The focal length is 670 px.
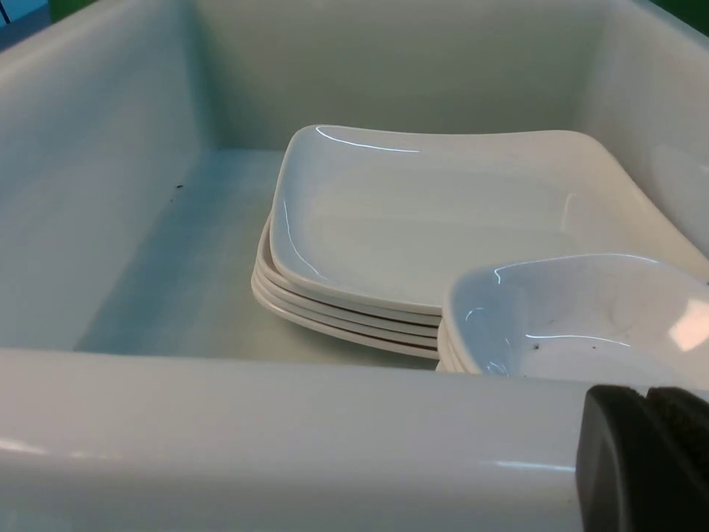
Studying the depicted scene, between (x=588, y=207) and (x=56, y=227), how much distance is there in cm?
32.4

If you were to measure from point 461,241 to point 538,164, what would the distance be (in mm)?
122

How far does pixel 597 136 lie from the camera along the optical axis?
559mm

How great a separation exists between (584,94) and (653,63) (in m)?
0.099

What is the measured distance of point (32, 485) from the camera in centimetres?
12.3

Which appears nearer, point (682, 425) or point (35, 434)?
point (682, 425)

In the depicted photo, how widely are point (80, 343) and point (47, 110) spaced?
0.415 feet

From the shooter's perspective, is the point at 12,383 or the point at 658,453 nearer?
the point at 658,453

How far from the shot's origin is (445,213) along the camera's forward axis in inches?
17.32

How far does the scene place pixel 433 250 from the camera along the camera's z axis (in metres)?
0.400

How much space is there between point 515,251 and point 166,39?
303 mm

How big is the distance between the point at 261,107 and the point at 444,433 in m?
0.508

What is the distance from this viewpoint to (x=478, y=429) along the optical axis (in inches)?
4.77

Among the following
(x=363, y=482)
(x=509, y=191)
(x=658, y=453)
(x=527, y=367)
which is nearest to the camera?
(x=658, y=453)

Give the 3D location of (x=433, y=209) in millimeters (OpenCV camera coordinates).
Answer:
(53, -38, 443)

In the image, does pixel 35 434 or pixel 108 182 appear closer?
pixel 35 434

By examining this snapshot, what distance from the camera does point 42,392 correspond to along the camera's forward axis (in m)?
0.132

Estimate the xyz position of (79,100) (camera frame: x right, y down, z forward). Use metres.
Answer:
(-0.151, -0.091, 0.375)

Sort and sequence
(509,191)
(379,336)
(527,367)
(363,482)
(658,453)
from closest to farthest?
(658,453), (363,482), (527,367), (379,336), (509,191)

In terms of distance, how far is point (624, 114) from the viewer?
1.672ft

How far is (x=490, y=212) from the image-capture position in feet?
1.448

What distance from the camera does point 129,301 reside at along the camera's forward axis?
41.3 centimetres

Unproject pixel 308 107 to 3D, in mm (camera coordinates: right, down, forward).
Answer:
(-40, -139, 588)
